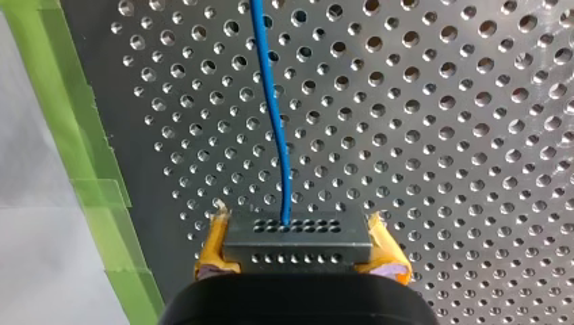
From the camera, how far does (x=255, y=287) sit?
8.1cm

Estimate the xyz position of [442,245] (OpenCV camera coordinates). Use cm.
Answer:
(11.2, 5.2, 29.8)

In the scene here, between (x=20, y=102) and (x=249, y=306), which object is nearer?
(x=249, y=306)

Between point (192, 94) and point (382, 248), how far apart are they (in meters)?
0.18

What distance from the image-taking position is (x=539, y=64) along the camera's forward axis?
0.745 ft

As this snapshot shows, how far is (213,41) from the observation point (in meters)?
0.24

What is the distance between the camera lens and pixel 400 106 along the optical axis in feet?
0.82

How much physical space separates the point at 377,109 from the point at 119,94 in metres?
0.17

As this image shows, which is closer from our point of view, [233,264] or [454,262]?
[233,264]

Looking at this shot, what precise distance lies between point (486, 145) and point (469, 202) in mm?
43

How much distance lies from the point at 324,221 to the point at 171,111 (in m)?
0.18

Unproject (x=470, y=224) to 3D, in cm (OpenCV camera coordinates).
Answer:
(12.7, 3.5, 28.6)

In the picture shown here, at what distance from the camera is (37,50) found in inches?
10.25

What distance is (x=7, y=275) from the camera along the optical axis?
0.39 m

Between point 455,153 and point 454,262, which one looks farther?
point 454,262

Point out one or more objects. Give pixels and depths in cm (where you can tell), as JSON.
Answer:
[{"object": "black connector", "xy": [298, 228], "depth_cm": 12.0}, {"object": "blue cable", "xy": [274, 107]}]

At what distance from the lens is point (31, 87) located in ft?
0.91

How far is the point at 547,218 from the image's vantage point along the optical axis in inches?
10.86
